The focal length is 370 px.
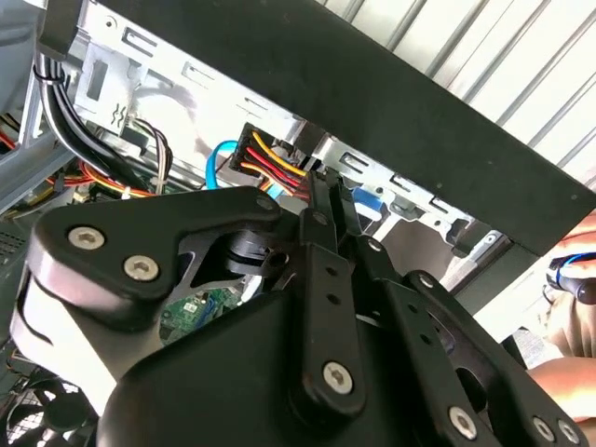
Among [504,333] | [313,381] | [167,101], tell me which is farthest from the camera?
[504,333]

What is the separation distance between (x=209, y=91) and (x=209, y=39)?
1.8 cm

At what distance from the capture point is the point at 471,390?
0.097 m

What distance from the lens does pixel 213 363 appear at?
0.064 m

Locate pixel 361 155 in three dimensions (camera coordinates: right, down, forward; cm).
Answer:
(2.6, -2.7, 15.0)

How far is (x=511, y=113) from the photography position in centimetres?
31.2

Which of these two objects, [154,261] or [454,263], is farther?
[454,263]

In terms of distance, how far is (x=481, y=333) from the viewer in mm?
105

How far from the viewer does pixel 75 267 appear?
66 mm

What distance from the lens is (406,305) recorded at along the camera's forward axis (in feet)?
0.312

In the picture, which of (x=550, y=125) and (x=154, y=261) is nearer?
(x=154, y=261)

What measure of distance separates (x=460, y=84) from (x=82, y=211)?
0.306 metres

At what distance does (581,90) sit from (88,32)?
361mm

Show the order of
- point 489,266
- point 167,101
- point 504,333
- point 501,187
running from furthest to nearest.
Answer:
1. point 504,333
2. point 167,101
3. point 489,266
4. point 501,187

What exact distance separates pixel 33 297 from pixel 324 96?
0.347 ft

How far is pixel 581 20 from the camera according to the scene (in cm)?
27.7

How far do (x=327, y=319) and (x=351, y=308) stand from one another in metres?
0.010

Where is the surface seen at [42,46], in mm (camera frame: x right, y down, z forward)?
(-88, -61, 126)

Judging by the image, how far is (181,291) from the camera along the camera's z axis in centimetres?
10.4

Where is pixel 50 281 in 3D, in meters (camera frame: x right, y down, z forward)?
(-0.046, 0.011, 0.068)

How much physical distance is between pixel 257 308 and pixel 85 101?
232 mm

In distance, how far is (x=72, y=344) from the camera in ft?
0.229

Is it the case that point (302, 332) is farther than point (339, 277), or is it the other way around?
point (339, 277)
